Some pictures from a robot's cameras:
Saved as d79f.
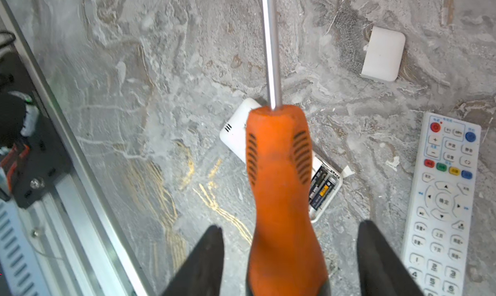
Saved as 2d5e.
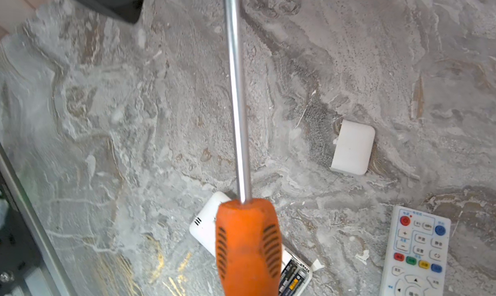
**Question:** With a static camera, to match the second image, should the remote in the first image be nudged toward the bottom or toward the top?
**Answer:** Toward the bottom.

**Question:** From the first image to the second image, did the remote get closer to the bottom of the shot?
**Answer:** Yes.

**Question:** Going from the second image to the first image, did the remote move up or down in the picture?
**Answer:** Up.

